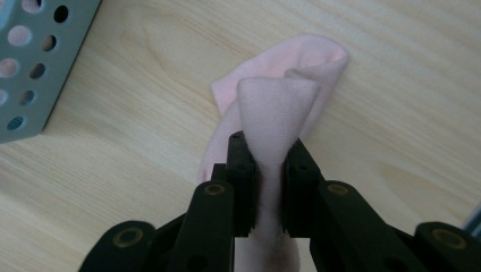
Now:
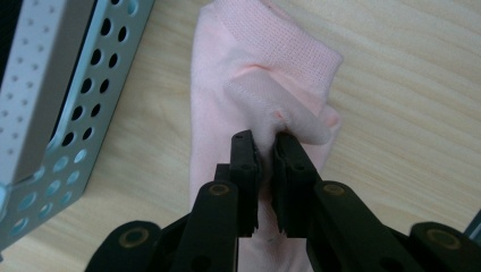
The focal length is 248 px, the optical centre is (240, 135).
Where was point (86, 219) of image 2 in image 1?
[46, 161]
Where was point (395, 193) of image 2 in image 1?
[406, 152]
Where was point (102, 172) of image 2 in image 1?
[69, 106]
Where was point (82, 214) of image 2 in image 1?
[41, 155]
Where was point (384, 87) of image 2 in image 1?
[404, 25]
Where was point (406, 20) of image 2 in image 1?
out of view
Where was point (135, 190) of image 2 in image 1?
[106, 130]
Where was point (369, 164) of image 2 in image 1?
[379, 116]
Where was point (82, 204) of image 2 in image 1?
[42, 143]
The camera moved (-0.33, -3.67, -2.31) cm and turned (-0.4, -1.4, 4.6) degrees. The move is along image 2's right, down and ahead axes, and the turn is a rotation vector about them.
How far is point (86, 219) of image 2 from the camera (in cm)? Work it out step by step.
In image 1: (46, 161)
Lens distortion: small
Without the rotation = (46, 161) rotated by (0.4, 1.4, -4.6) degrees = (58, 174)
Shift in y = 174 − 219 = -45 px
Pixels from centre = 174 − 135 = 39 px
Depth = (focal length × move down − pixels from centre × move ahead) / shift = (248 × (-3.67) − 39 × (-2.31)) / (-45) = (-910.16 − (-90.09)) / (-45) = -820.07 / (-45) = 18.2 cm
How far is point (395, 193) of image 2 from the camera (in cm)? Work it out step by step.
In image 1: (406, 152)
Lens distortion: small
Without the rotation = (406, 152) rotated by (0.4, 1.4, -4.6) degrees = (416, 137)
Shift in y = 137 − 193 = -56 px
Pixels from centre = 137 − 135 = 2 px
Depth = (focal length × move down − pixels from centre × move ahead) / shift = (248 × (-3.67) − 2 × (-2.31)) / (-56) = (-910.16 − (-4.62)) / (-56) = -905.54 / (-56) = 16.2 cm
